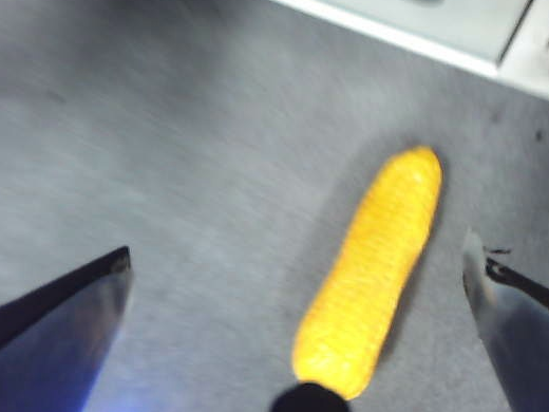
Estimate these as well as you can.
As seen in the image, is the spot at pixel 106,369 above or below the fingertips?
below
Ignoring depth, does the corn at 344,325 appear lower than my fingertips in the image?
yes
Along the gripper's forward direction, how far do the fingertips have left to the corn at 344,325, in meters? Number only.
0.07
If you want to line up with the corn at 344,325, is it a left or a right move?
right
